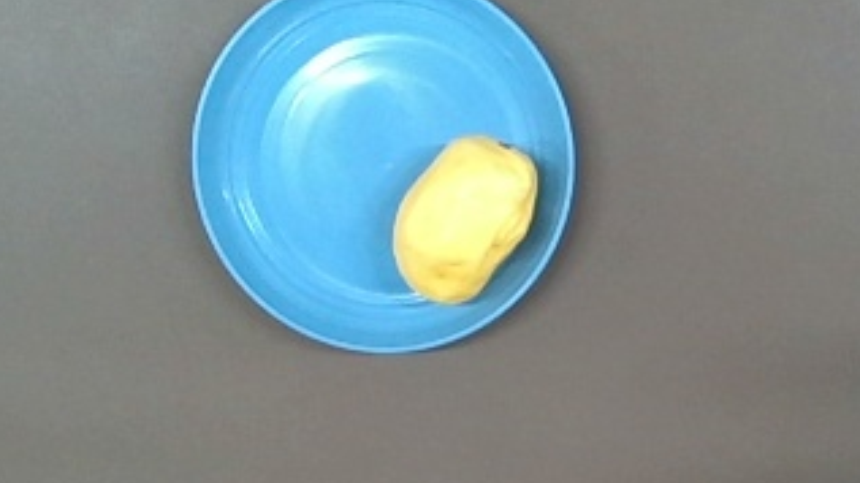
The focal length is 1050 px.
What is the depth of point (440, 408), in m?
0.593
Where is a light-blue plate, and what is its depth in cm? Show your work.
Pixel: (345, 85)
Edges: (193, 160), (573, 160)
Span in the image = 573 − 193 = 380 px
Actual span ≈ 19.9 cm
Depth = focal length × actual span ÷ span in the image = 1050 × 19.9 ÷ 380 = 55.0 cm
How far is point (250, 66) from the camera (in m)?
0.547
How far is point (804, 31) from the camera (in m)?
0.557
